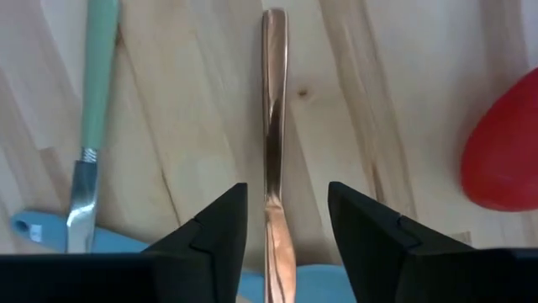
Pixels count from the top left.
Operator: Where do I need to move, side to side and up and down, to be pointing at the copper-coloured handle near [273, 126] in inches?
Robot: 0.3 inches to the left and 0.4 inches up.
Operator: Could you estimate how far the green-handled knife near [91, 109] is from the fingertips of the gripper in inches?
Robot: 5.6 inches.
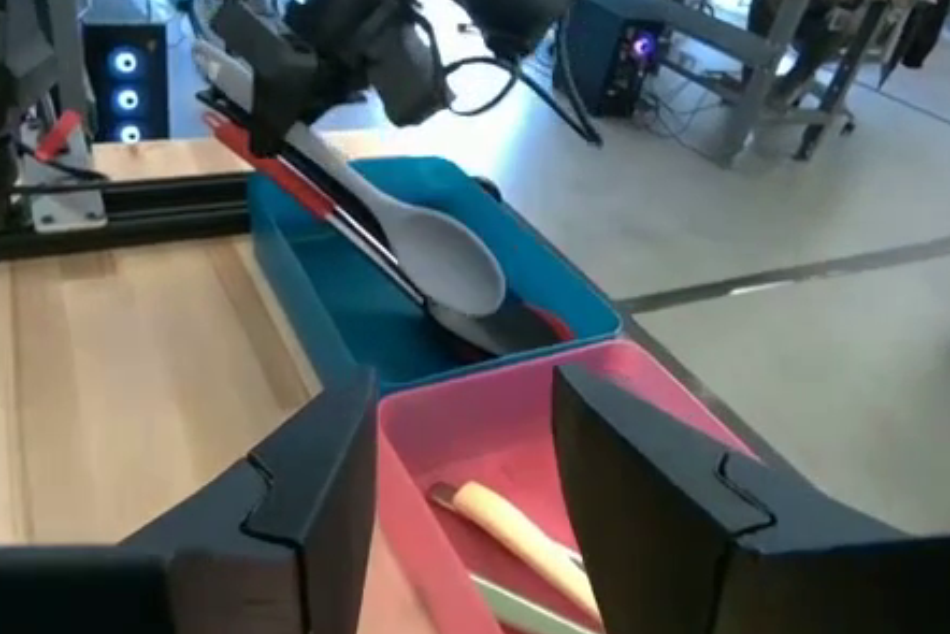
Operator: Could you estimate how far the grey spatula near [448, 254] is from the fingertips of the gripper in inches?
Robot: 15.8 inches.
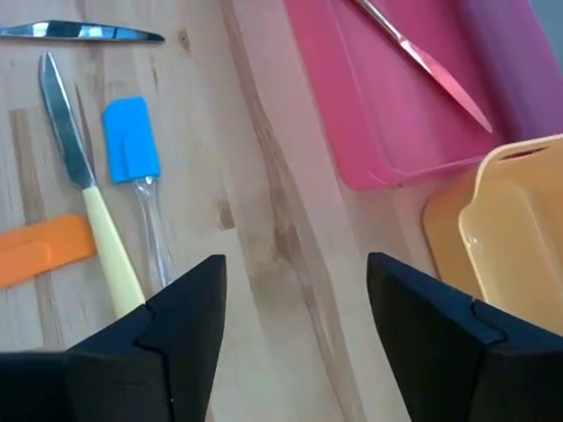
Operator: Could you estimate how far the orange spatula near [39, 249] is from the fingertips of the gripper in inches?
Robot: 7.6 inches.
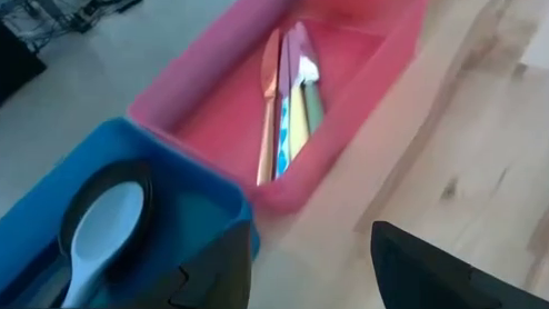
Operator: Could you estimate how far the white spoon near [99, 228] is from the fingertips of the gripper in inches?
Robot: 9.9 inches.
